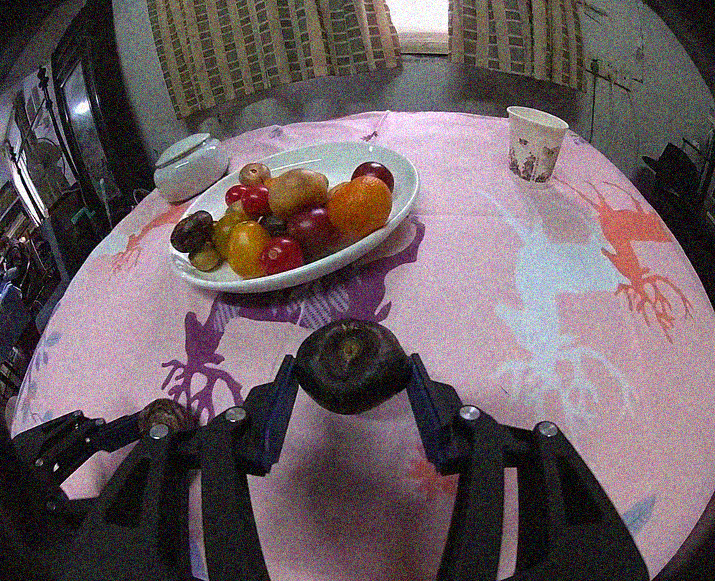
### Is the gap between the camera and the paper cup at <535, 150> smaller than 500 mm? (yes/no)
Yes

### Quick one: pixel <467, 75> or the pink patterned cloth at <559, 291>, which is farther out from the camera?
The more distant is pixel <467, 75>.

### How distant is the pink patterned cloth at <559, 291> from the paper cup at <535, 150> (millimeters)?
The distance is about 159 mm.

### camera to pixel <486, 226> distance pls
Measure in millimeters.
It's about 217 mm away.

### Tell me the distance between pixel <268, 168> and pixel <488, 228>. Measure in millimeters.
That's roughly 264 mm.

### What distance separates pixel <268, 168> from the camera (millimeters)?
I'd estimate 310 mm.

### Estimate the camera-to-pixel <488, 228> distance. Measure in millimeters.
Roughly 215 mm.

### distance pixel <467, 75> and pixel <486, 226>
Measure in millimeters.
About 824 mm.

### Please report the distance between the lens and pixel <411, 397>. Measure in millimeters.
Depth: 106 mm.

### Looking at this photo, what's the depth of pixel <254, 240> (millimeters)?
The camera is 187 mm from pixel <254, 240>.

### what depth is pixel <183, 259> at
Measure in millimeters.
Estimated at 218 mm.

